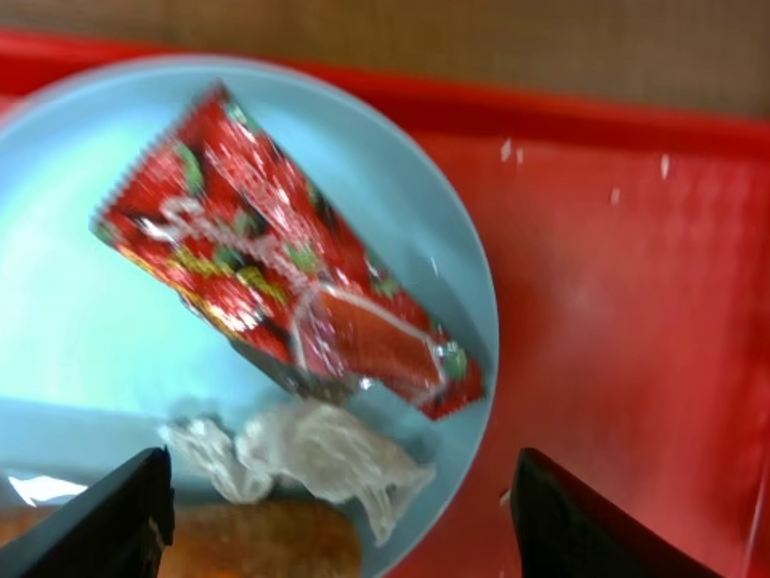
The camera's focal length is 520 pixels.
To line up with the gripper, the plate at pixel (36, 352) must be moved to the right in this image.
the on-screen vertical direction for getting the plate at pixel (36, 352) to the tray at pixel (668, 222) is up
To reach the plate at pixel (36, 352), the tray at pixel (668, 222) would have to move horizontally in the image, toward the left.
